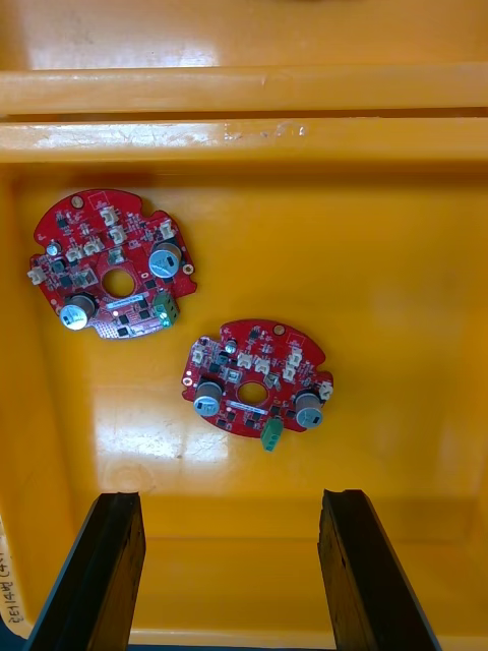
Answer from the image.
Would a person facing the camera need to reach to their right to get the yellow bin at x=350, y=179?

no

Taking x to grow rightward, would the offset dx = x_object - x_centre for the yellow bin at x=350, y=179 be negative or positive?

positive

